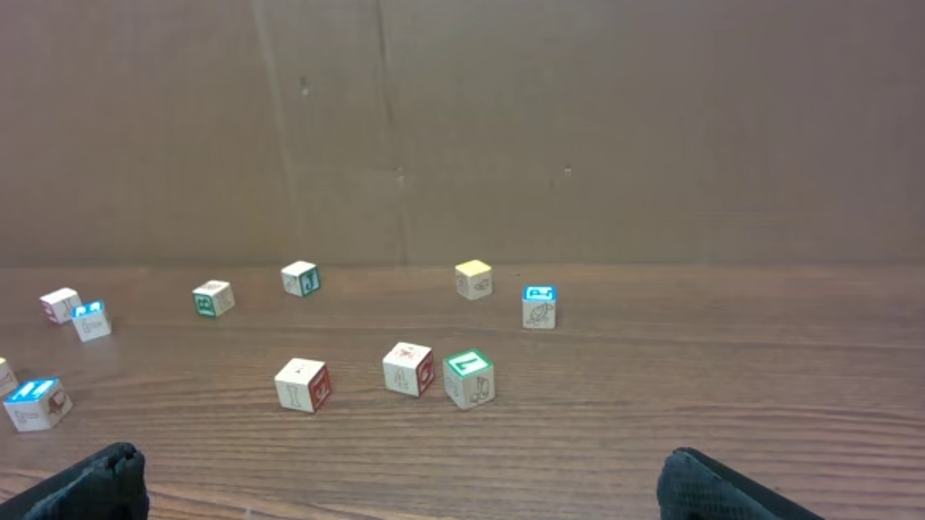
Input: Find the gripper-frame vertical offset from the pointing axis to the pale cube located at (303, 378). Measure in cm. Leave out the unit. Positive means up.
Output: -16.2
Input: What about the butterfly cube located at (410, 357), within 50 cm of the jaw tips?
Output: yes
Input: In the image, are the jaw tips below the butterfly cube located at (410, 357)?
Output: yes
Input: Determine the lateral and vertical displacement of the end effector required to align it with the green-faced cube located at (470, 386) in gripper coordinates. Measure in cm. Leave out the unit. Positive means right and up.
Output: (4.0, -15.8)
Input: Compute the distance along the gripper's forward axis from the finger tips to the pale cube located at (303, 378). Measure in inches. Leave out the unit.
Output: 10.3
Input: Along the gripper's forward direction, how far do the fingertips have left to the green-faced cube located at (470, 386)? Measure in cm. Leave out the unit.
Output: 24.6
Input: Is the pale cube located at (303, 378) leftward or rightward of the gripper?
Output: left
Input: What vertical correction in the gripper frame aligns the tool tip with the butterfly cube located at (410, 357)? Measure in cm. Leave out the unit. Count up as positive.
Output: -15.3
